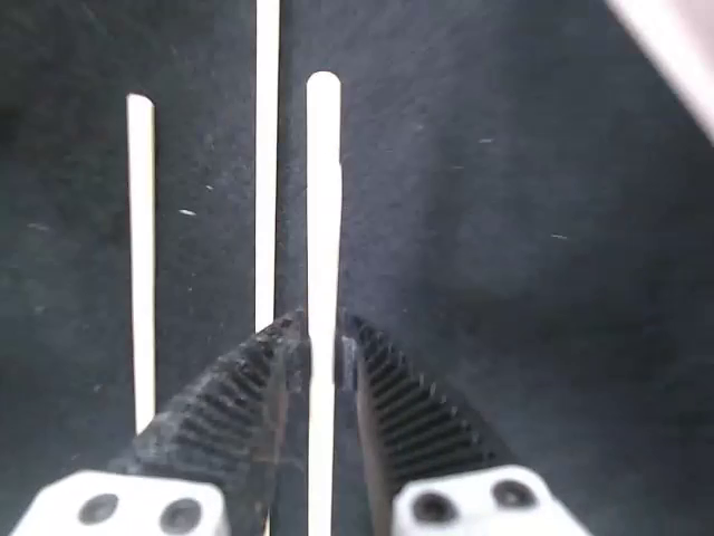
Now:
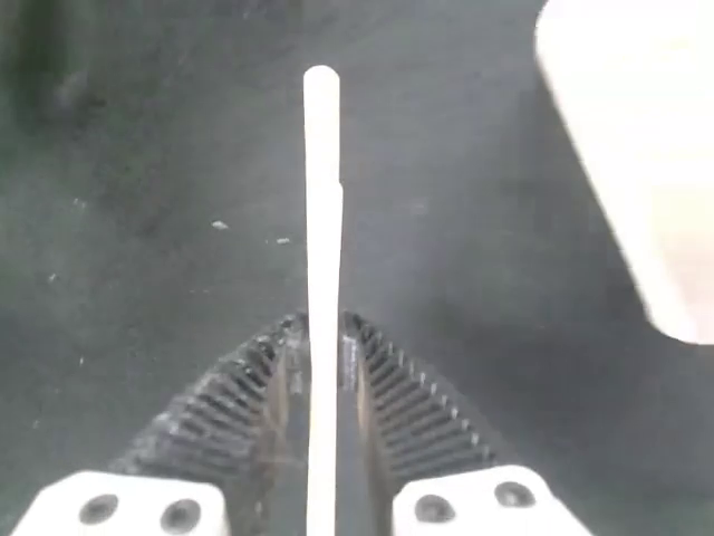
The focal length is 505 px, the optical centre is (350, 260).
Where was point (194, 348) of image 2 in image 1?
[197, 352]
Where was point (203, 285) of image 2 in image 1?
[189, 281]
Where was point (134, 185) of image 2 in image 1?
[86, 187]
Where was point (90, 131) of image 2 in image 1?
[26, 138]
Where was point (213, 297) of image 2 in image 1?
[203, 293]
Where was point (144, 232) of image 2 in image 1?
[111, 237]
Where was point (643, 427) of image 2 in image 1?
out of view
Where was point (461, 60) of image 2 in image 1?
out of view
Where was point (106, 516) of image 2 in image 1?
on the gripper
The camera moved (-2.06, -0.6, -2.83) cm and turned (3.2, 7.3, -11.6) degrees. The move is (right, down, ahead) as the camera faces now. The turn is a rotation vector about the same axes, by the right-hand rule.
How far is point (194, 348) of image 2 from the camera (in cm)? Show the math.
Same point in image 1: (197, 352)
Lens distortion: small
Without the rotation = (197, 352) rotated by (-3.2, -7.3, 11.6) degrees = (102, 345)
Shift in x = 102 - 194 = -92 px
Pixels from centre = 102 - 350 = -248 px
Depth = (focal length * move right - pixels from centre * move ahead) / shift = (505 * (-2.06) - (-248) * (-2.83)) / (-92) = (-1040.3 - 701.84) / (-92) = -1742.14 / (-92) = 18.9 cm
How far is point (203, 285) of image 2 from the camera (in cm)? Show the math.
Same point in image 1: (189, 281)
Lens distortion: small
Without the rotation = (189, 281) rotated by (-3.2, -7.3, 11.6) degrees = (111, 270)
Shift in x = 111 - 203 = -92 px
Pixels from centre = 111 - 350 = -239 px
Depth = (focal length * move right - pixels from centre * move ahead) / shift = (505 * (-2.06) - (-239) * (-2.83)) / (-92) = (-1040.3 - 676.37) / (-92) = -1716.67 / (-92) = 18.7 cm
